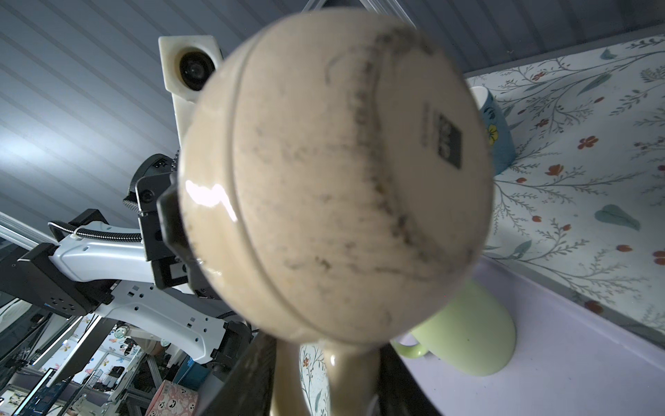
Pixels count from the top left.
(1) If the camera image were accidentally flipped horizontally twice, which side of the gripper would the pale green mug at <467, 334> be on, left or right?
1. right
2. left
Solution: 1
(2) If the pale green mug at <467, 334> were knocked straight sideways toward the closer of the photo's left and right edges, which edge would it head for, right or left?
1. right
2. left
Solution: 1
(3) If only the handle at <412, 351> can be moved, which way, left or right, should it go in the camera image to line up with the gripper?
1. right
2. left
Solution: 2
